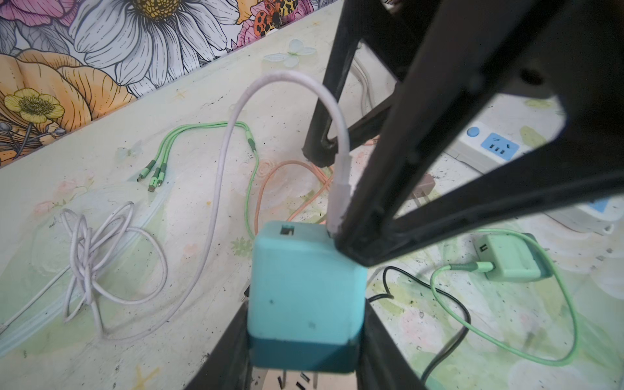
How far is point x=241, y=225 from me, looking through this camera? roughly 27.7 cm
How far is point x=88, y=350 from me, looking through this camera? roughly 21.6 cm
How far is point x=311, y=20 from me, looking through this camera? roughly 57.6 cm
